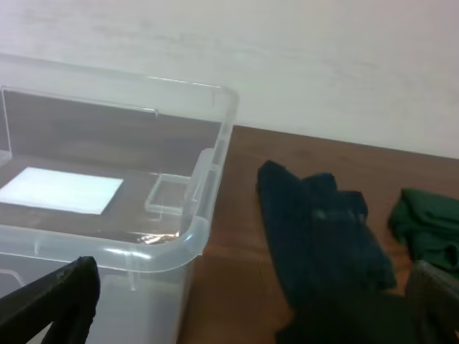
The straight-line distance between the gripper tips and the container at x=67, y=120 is 38.7 centimeters.
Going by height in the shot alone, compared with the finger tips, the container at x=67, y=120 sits higher.
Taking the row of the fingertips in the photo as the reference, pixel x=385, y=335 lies below it.
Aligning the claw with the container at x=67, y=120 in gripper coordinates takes 23.5 centimeters to the left and 3.3 centimeters down.
